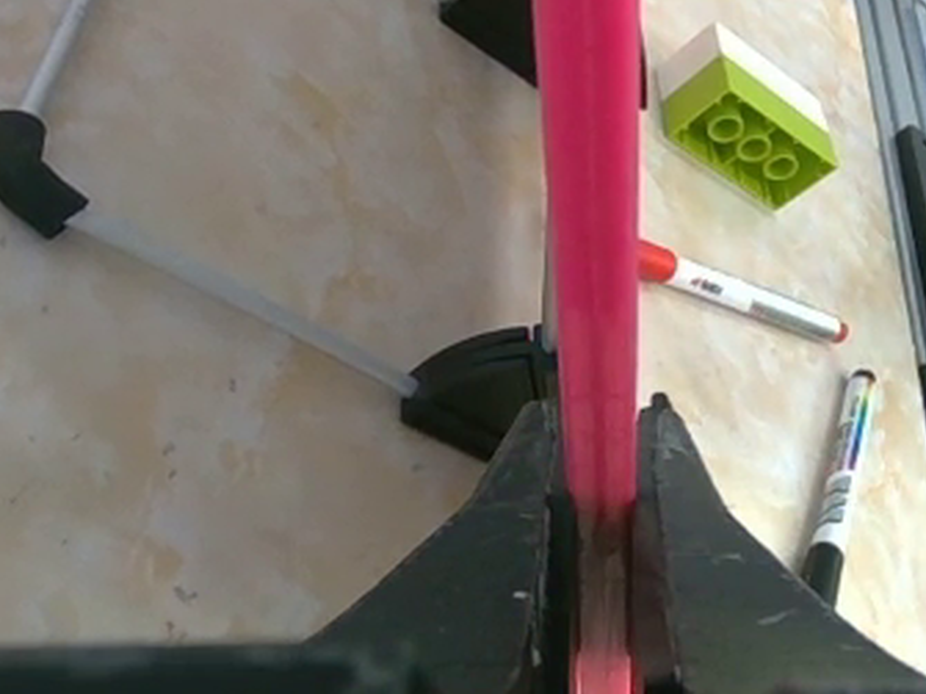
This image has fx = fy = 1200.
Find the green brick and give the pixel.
(750, 123)

